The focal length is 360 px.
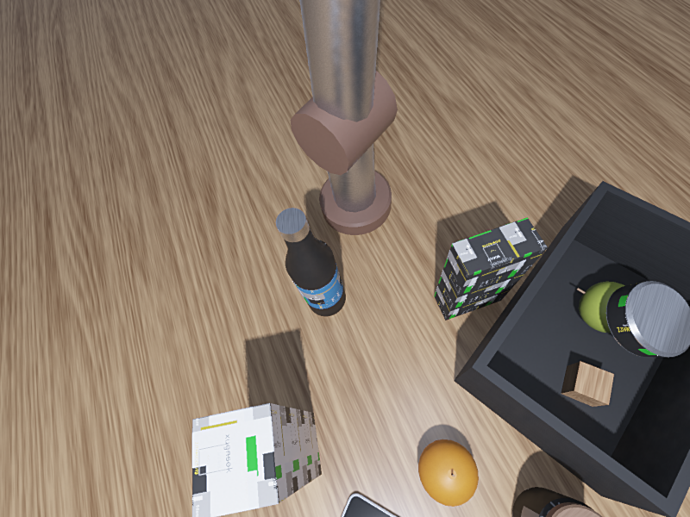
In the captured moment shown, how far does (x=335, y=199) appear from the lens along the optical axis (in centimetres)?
57.7

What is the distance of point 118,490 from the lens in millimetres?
478

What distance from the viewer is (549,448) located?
416 mm

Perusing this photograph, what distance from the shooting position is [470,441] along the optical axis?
45.8cm

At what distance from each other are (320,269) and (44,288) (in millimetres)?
536

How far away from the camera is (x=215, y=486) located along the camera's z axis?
28.7 centimetres

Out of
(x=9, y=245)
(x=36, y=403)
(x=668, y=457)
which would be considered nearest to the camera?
(x=668, y=457)

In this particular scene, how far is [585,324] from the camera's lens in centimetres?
50.1

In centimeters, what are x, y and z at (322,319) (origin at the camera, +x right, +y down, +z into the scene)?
(-3.5, 9.2, 54.8)

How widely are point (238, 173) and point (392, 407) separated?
49.4cm

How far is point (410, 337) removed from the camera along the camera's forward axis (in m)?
0.522

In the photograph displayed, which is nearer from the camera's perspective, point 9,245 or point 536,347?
point 536,347

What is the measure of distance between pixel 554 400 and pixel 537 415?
0.447ft

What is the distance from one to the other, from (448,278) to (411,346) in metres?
0.128

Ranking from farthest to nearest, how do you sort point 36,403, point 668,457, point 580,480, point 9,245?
point 9,245 → point 36,403 → point 580,480 → point 668,457

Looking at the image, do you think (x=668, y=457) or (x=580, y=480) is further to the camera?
(x=580, y=480)

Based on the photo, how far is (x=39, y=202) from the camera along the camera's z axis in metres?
0.712

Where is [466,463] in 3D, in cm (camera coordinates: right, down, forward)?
(13.4, 22.7, 40.1)

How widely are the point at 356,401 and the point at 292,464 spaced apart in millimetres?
167

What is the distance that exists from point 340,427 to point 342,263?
0.241m

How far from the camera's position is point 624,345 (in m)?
0.418

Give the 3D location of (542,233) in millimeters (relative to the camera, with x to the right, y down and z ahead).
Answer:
(310, -40, 569)
